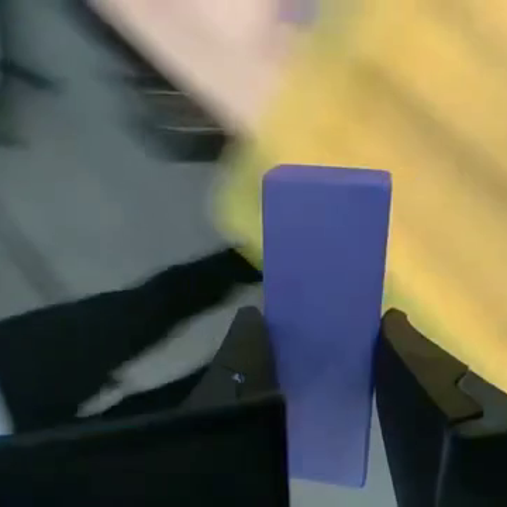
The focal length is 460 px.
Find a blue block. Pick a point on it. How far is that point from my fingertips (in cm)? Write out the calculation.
Where the fingertips would meet: at (355, 331), depth ≈ 10.9 cm
Blue block: at (326, 203), depth ≈ 8.6 cm
Ahead = object depth - fingertip depth = 8.6 - 10.9 = -2.3 cm
Right of the fingertips ≈ -0.8 cm
Down from the fingertips ≈ -2.8 cm
Distance = √(ahead² + right² + down²) = √((-2.3)² + (-0.8)² + (-2.8)²) = 3.7 cm
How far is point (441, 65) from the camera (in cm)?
25.4
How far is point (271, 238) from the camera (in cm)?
9.0
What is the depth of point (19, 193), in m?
1.957
